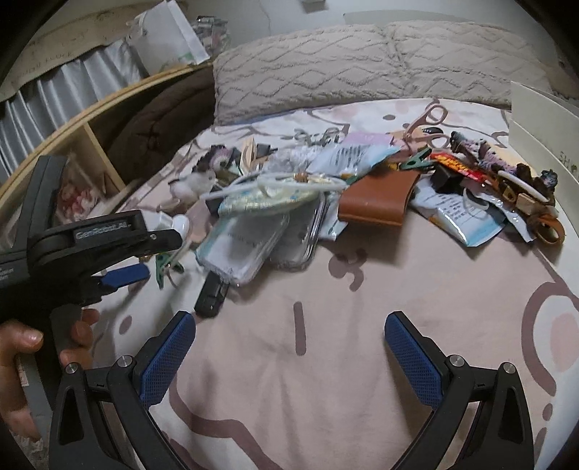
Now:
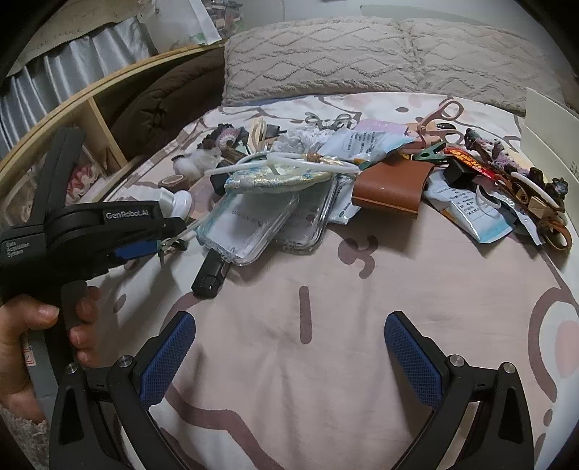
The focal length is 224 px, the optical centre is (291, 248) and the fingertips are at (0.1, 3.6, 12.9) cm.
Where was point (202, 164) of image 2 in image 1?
[197, 187]
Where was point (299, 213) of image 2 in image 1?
[291, 231]
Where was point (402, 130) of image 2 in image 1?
[388, 140]
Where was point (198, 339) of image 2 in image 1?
[202, 356]
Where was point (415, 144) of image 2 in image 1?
[401, 152]
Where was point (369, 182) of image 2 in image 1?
[354, 198]
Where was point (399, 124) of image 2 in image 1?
[385, 134]
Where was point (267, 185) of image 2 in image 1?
[257, 209]
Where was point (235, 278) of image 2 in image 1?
[234, 297]
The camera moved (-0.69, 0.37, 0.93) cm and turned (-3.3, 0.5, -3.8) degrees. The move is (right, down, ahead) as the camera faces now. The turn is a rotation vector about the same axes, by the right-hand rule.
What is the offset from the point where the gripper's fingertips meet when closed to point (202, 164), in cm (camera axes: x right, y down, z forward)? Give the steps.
Same point in image 1: (197, 187)
Lens distortion: too large to triangulate
Estimated depth ≈ 27.1 cm
Right of the camera ≈ -12.2 cm
Down from the camera ≈ -11.5 cm
Offset = (right, down, depth) - fingertips = (-12.2, -11.5, 27.1) - (0.1, 3.6, 12.9) = (-12.3, -15.1, 14.2) cm
Between the fingers? no
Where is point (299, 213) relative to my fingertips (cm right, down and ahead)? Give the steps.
Same point in image 1: (291, 231)
Lens distortion: small
With the camera's turn undone = (291, 231) rotated by (3.3, -0.5, 3.8) degrees = (291, 218)
Shift in x = 291 - 299 = -8 px, too small to triangulate
Estimated depth ≈ 17.3 cm
Right of the camera = (x - centre x) × depth / focal length = (299 - 291) × 17.3 / 224 = 0.6 cm
Down from the camera = (y - centre y) × depth / focal length = (213 - 248) × 17.3 / 224 = -2.7 cm
Offset = (right, down, depth) - fingertips = (0.6, -2.7, 17.3) - (0.1, 3.6, 12.9) = (0.5, -6.3, 4.4) cm
Between the fingers? no
